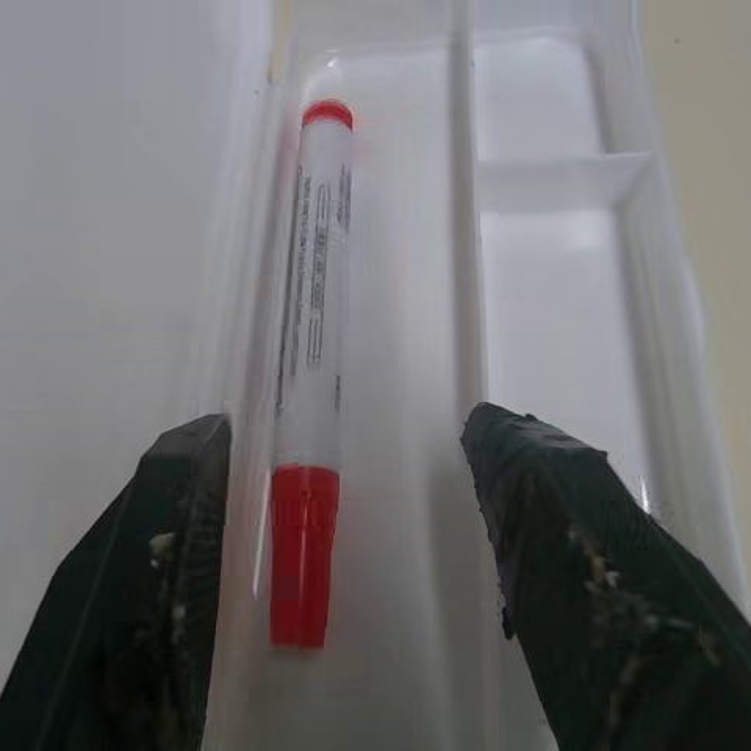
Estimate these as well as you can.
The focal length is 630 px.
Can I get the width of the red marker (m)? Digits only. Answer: 0.013
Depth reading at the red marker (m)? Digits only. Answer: 0.129
